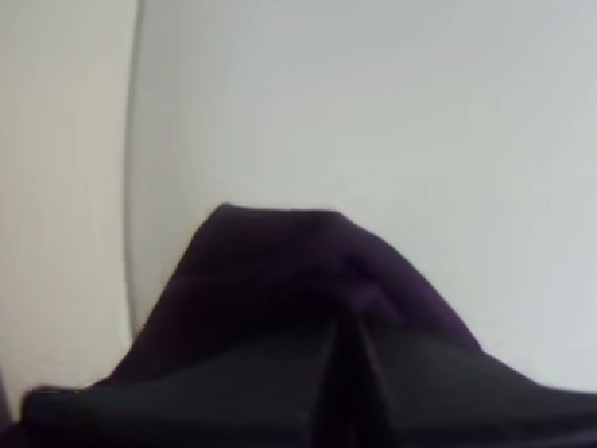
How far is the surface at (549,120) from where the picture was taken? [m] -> Around 0.521 m
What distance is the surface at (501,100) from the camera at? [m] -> Around 0.540 m
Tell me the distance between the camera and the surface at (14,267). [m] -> Around 0.997 m
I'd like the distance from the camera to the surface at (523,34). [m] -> Around 0.513 m
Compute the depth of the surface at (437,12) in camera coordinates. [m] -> Around 0.550 m
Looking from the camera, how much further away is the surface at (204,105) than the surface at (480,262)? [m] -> Around 0.118 m
